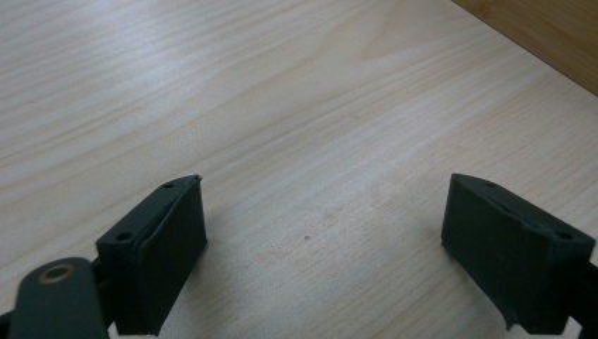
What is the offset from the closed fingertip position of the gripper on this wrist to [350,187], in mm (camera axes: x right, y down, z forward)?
(9, -1, -1)

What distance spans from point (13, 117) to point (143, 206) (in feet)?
0.341

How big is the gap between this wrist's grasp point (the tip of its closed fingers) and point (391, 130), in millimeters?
38

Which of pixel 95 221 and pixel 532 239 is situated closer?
pixel 532 239

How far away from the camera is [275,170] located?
0.116 metres

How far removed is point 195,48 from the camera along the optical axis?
14.7cm

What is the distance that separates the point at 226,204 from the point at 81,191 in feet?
0.176

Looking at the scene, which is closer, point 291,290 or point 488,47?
point 291,290

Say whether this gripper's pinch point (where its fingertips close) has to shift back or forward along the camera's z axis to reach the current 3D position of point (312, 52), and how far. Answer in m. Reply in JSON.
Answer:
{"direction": "forward", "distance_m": 0.033}

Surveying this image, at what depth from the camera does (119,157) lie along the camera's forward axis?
4.63 inches

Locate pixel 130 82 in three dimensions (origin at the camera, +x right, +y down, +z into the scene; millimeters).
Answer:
(-75, -39, 136)

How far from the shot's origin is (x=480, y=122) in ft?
0.419

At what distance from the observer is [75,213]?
106 millimetres

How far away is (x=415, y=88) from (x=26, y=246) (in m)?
0.160

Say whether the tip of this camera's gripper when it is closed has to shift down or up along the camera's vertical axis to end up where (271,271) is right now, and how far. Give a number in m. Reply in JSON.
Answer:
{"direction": "down", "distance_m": 0.025}

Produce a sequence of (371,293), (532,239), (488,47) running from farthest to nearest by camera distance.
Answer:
(488,47)
(371,293)
(532,239)

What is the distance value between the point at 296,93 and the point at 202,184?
56mm

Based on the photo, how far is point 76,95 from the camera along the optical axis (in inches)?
5.21

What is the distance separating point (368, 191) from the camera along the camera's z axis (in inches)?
4.41

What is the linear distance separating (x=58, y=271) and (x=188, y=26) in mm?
136

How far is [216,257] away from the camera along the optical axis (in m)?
0.100

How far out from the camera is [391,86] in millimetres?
137

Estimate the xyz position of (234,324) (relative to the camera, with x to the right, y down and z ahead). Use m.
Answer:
(-0.019, 0.046, 0.091)

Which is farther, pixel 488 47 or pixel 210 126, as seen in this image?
pixel 488 47

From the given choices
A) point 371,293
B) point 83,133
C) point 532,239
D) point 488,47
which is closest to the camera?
point 532,239

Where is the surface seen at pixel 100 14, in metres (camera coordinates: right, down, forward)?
(-0.104, -0.081, 0.159)

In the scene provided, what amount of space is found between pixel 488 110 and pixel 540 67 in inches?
1.64
